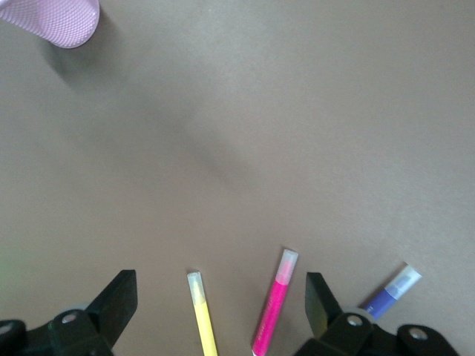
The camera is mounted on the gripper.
Input: Depth of the pink marker at (289, 256) from the viewer, in inches?
Output: Approx. 12.2 inches
Input: Depth of the blue marker at (408, 277) from the viewer, in inches?
Output: Approx. 11.3 inches
Input: Depth of the yellow marker at (195, 281) from the viewer, in inches?
Output: Approx. 13.1 inches
Input: Camera view: the pink marker at (289, 256) left or right of the gripper?
Output: Right
Input: In image terms, is the blue marker at (408, 277) left of the end effector? Answer yes or no.
Output: No
Input: Relative to the hand, does the yellow marker at (195, 281) fall on the left or right?
Output: Left
